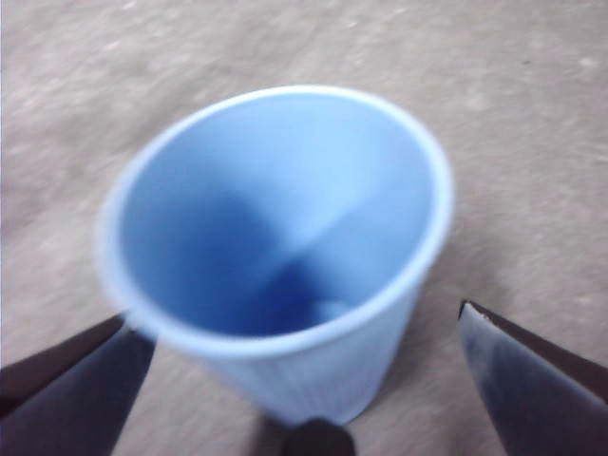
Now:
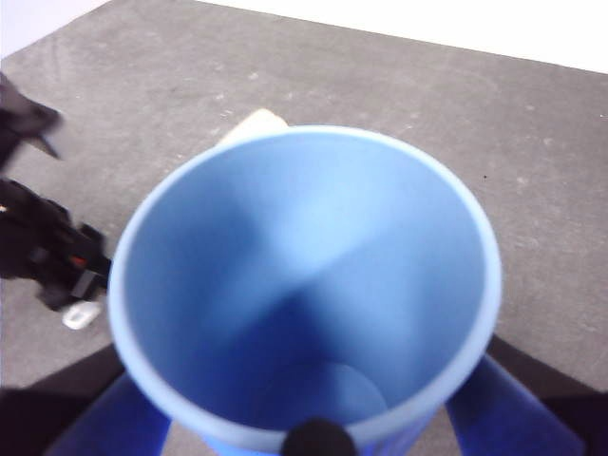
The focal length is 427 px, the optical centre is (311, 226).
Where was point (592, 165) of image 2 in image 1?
out of view
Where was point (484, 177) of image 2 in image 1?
[525, 64]
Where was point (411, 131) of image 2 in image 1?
[403, 16]
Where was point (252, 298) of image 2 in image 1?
moved
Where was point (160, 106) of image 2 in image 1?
[44, 27]
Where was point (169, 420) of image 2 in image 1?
on the gripper
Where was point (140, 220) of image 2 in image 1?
moved
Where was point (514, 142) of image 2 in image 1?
[565, 15]
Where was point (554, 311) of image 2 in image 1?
out of view
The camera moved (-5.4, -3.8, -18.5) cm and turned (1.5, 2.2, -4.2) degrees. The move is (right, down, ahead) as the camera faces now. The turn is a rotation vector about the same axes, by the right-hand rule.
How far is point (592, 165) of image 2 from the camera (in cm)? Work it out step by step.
Match in image 1: out of view, so can't triangulate
Estimated depth ~ 49.6 cm
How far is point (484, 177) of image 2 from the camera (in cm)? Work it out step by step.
Match in image 1: (525, 64)
Lens distortion: small
Corrected for the turn = (525, 64) rotated by (-1.5, -2.2, 4.2) degrees = (514, 95)
Parallax in y = 95 - 177 = -82 px
Pixels from centre = 95 - 226 = -131 px
Depth = (focal length * move down - pixels from centre * move ahead) / parallax = (427 * (-3.8) - (-131) * (-18.5)) / (-82) = (-1622.6 - 2423.5) / (-82) = -4046.1 / (-82) = 49.3 cm
